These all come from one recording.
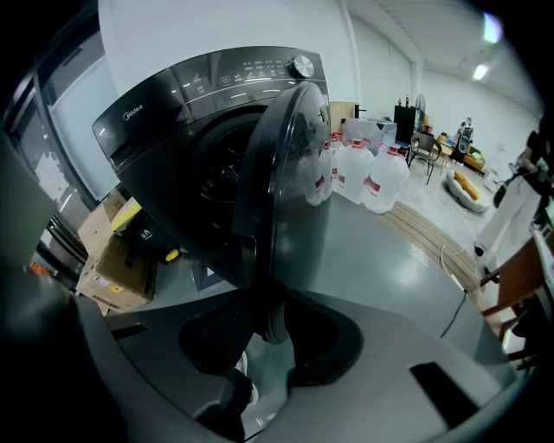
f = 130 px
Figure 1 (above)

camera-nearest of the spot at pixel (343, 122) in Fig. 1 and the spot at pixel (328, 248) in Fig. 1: The spot at pixel (328, 248) in Fig. 1
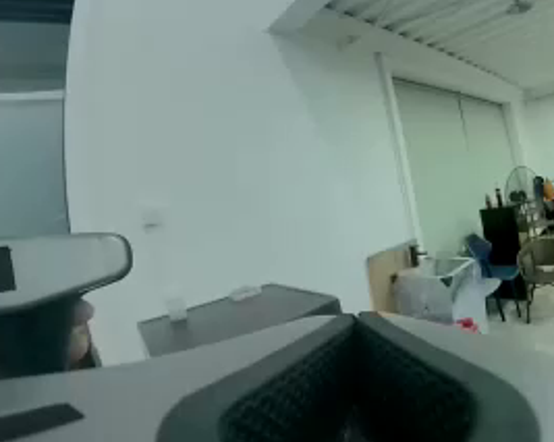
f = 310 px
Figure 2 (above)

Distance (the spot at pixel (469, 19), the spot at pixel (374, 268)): 2385 mm
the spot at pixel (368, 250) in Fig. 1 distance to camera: 669 mm
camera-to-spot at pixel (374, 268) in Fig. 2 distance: 2222 mm
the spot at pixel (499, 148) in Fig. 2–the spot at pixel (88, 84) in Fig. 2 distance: 5134 mm
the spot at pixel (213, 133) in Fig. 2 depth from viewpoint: 1688 mm
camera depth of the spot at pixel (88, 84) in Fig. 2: 1372 mm
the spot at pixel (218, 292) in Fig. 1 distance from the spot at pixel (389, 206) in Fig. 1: 1383 mm
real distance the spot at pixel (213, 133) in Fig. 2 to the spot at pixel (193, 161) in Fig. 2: 182 mm
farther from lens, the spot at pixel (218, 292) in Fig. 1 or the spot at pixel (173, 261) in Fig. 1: The spot at pixel (173, 261) in Fig. 1
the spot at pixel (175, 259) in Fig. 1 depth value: 917 mm
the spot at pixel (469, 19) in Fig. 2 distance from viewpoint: 2080 mm
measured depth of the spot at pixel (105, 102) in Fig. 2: 1417 mm
